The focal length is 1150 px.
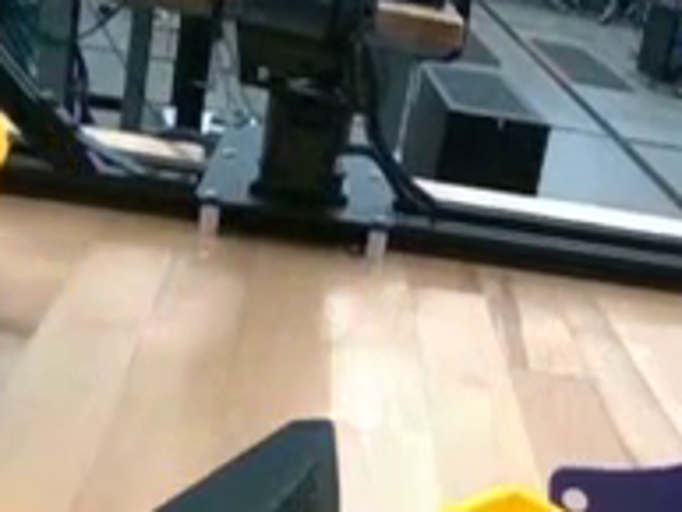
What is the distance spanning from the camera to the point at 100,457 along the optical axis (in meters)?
0.47

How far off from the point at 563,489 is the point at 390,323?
0.679ft

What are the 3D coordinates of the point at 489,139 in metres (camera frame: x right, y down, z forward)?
(0.336, -0.257, 2.521)

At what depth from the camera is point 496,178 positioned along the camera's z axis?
8.395ft

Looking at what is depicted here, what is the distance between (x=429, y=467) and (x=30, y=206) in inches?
13.74

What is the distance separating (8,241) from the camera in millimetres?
673

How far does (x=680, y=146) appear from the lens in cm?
423.9

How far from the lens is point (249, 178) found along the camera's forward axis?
2.567 ft

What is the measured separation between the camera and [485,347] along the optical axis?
2.068ft

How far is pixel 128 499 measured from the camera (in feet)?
1.46

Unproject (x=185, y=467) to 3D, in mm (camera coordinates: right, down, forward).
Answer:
(-61, 87, 474)

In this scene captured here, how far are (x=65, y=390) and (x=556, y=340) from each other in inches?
11.04

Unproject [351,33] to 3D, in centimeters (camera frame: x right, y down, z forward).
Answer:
(0.9, -13.7, 71.4)

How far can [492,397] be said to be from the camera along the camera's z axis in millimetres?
574

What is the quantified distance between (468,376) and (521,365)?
40mm

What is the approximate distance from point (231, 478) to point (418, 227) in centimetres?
67.1

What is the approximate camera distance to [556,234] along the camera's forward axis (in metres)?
0.81
